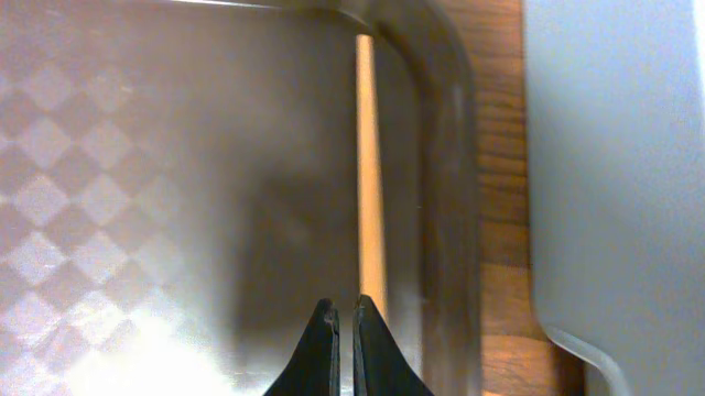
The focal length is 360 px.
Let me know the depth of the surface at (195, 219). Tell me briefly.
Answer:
The camera is 11.4 centimetres from the surface at (195, 219).
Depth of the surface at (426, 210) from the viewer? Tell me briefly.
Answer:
12.4 centimetres from the camera.
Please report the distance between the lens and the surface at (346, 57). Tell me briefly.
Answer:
That's 12.6 centimetres.
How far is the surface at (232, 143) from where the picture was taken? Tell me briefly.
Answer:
It's 11.8 centimetres away.
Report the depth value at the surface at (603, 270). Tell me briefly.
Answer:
It's 10.1 centimetres away.
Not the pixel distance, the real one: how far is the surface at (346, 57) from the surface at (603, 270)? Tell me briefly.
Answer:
About 10.4 centimetres.
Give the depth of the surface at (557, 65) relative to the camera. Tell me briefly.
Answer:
About 12.1 centimetres from the camera.
